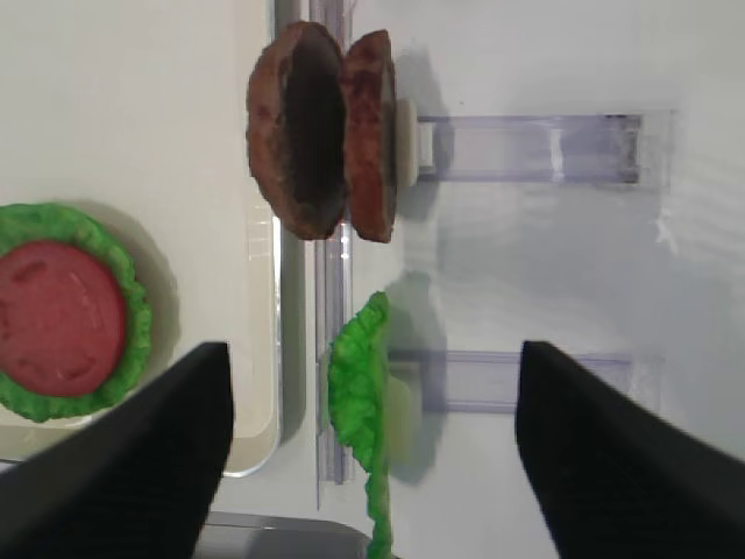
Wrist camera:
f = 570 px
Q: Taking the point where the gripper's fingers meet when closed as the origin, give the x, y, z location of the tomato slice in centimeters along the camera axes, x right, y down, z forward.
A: (-16.2, 0.0, 17.5)
